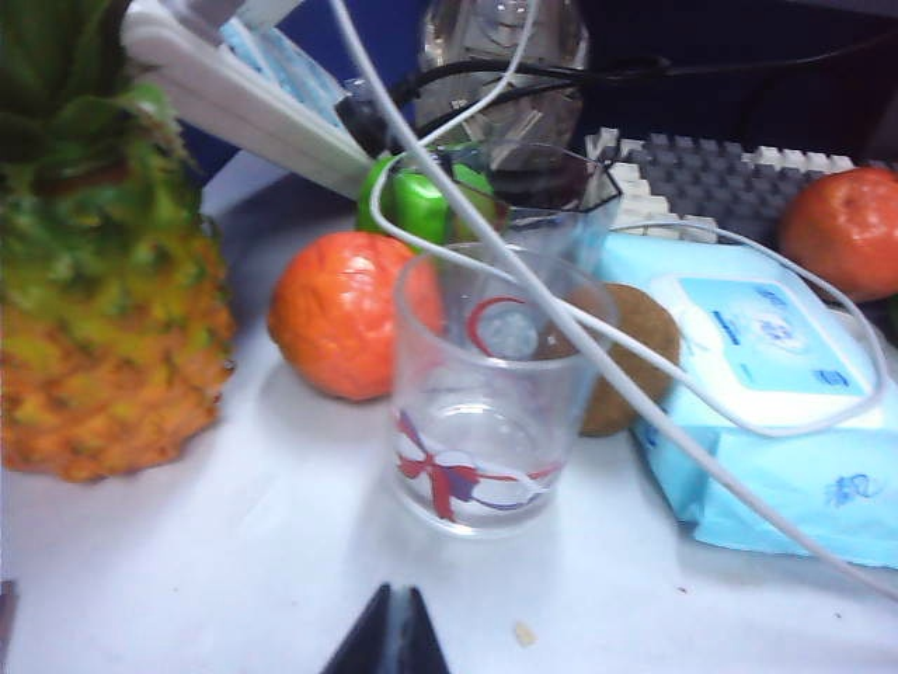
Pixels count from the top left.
Should you shift left or right to be lined up with the pineapple at (x=98, y=281)?
Confirmed: left.

Tell me how much farther the gripper must advance to line up with the pineapple at (x=98, y=281).
Approx. 0.12 meters.

